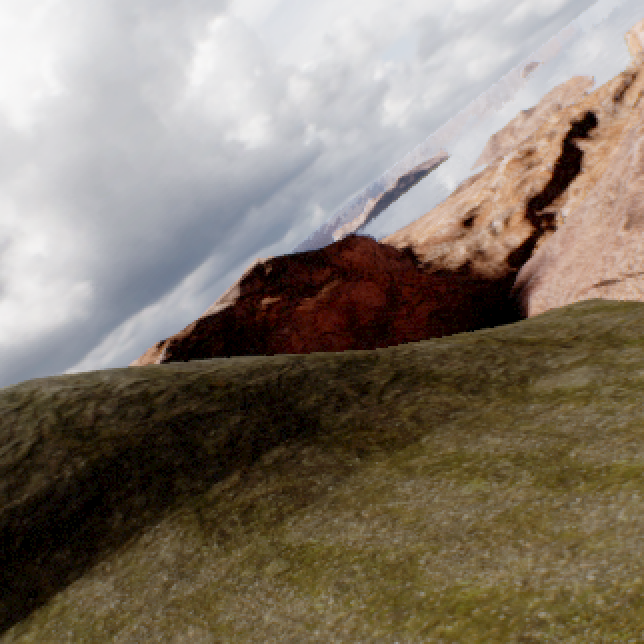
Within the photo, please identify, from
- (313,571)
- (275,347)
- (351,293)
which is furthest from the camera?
(351,293)

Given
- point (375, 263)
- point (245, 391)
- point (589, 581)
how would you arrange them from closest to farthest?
point (589, 581) → point (245, 391) → point (375, 263)

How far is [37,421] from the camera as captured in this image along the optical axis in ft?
49.1

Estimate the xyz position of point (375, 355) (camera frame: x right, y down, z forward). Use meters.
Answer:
(1.34, 0.91, 17.10)

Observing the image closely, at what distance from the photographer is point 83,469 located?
508 inches

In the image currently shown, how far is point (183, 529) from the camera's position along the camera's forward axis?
35.8ft

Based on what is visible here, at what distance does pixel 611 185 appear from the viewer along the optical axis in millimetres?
29096

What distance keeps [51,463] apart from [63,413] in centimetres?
202

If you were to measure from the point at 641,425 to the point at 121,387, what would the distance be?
1171 cm

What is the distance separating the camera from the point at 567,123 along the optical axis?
164 ft

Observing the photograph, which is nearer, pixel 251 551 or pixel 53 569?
pixel 251 551

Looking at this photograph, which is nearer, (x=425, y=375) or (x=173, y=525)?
(x=173, y=525)

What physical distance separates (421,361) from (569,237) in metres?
18.8

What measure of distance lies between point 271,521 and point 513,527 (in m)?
4.20

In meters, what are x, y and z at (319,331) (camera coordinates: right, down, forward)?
(-0.25, 0.46, 29.03)

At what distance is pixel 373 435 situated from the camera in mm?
12765

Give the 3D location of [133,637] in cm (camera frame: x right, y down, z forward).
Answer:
(-263, 436, 858)

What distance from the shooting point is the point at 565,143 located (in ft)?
153

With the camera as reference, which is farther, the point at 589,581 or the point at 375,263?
the point at 375,263

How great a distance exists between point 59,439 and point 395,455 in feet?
24.7

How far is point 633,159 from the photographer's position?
27.4m

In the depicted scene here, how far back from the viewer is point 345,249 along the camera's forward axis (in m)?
34.1

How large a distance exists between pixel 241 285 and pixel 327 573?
73.8ft
